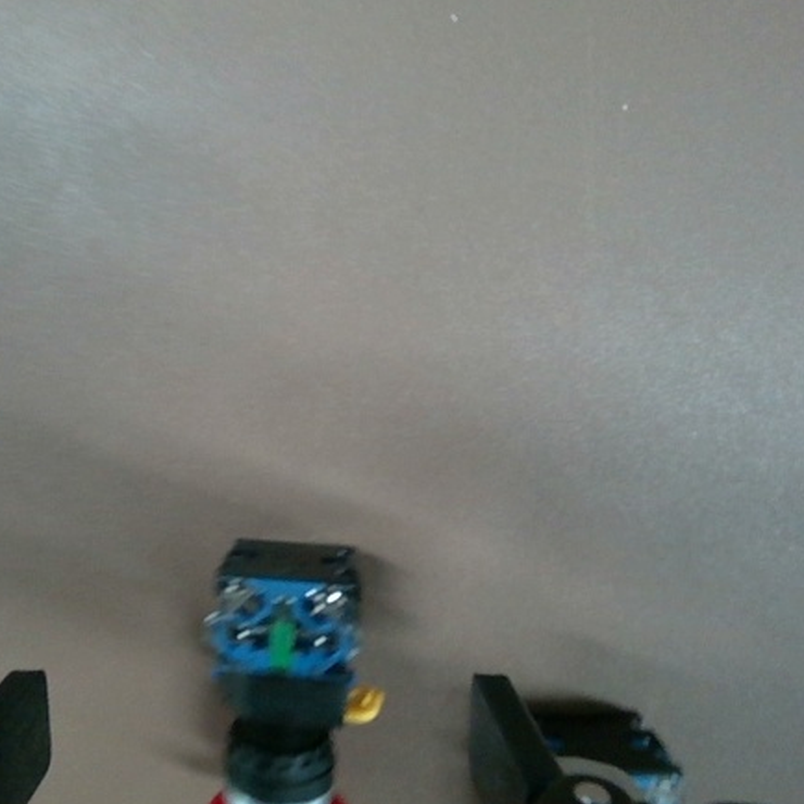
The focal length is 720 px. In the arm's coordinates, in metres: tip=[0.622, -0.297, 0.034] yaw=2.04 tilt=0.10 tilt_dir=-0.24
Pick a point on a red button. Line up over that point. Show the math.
Red button: pixel (284, 708)
Where the gripper would land: (265, 699)
Offset right in the image ~ 0.004 m
Offset up in the image ~ -0.002 m
Image right, in the arm's axes = (cos(yaw), sin(yaw)) = (cos(2.04), sin(2.04)) = (-0.452, 0.892)
Image up, in the arm's axes = (-sin(yaw), cos(yaw)) = (-0.892, -0.452)
Move = offset right * image right + offset up * image up = 0.004 * (-0.452, 0.892) + (-0.002) * (-0.892, -0.452) = (0.000, 0.004) m
Target = tip + move = (0.622, -0.297) + (0.000, 0.004) = (0.622, -0.293) m
Length of the move = sqrt(0.000**2 + 0.004**2) = 0.004 m
Already lined up (within 0.02 m)? 0.004 < 0.02, so yes
